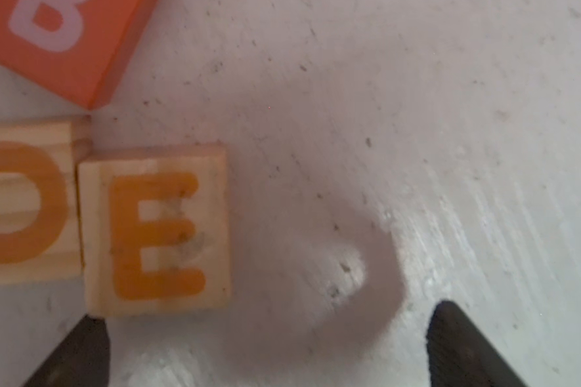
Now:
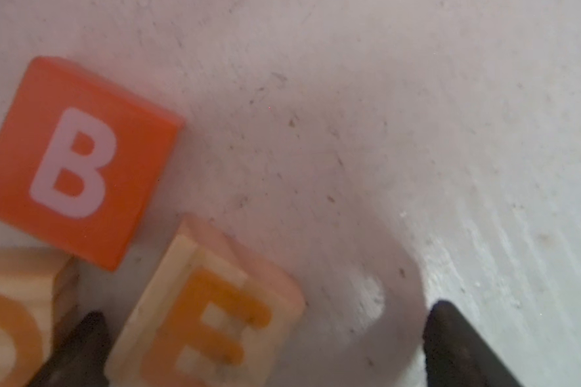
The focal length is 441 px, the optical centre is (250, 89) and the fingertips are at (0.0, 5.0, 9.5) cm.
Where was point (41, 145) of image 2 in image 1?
out of view
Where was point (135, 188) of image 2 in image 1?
[112, 27]
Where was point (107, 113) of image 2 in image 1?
out of view
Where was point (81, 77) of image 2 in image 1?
out of view
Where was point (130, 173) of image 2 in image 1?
[107, 12]
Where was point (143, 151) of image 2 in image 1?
out of view
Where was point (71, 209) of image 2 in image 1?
[49, 43]
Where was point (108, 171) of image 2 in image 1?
[86, 8]
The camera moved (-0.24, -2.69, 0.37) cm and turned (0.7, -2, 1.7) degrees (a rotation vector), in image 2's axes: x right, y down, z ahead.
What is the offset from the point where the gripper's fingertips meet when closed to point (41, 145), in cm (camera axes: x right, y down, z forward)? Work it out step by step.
In image 1: out of view, so can't triangulate
Depth by eye ≈ 8.3 cm
Right of the camera = (x − centre x) × depth / focal length = (41 − 250) × 8.3 / 441 = -3.9 cm
Down from the camera = (y − centre y) × depth / focal length = (145 − 89) × 8.3 / 441 = 1.1 cm
From the fingertips = (right, down, depth) − fingertips = (-3.9, 1.1, 8.3) − (0.0, 5.0, 9.5) = (-3.9, -3.9, -1.2) cm
Between the fingers? no
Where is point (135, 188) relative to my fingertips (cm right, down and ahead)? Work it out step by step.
In image 1: (112, 27)
Lens distortion: small
Corrected for the turn = (112, 27) rotated by (-0.7, 2, -1.7) degrees = (127, 37)
Parallax in y = 37 − 188 = -151 px
Pixels from centre = 37 − 89 = -52 px
Depth = (focal length × move down − pixels from centre × move ahead) / parallax = (441 × (-2.69) − (-52) × 0.37) / (-151) = (-1186.29 − (-19.24)) / (-151) = -1167.05 / (-151) = 7.7 cm
Right of the camera = (x − centre x) × depth / focal length = (135 − 250) × 7.7 / 441 = -2.0 cm
Down from the camera = (y − centre y) × depth / focal length = (188 − 89) × 7.7 / 441 = 1.7 cm
From the fingertips = (right, down, depth) − fingertips = (-2.0, 1.7, 7.7) − (0.0, 5.0, 9.5) = (-2.0, -3.3, -1.8) cm
Between the fingers? no
